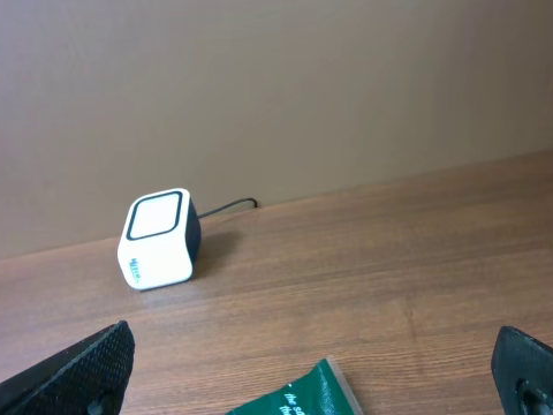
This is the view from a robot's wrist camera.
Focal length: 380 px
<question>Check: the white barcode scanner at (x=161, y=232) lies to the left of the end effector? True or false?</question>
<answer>True</answer>
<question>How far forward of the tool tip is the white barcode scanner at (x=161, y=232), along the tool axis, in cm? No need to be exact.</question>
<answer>Looks like 34 cm.</answer>
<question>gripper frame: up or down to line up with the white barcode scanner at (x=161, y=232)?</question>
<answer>Move the gripper down.</answer>
